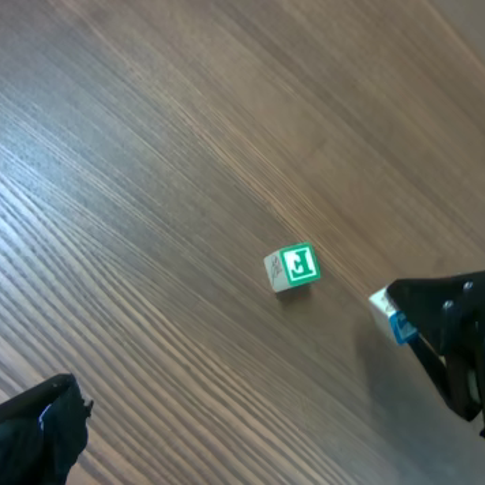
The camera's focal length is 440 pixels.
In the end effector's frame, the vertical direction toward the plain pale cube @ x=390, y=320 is down.
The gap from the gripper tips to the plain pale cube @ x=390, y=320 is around 0.243 meters.
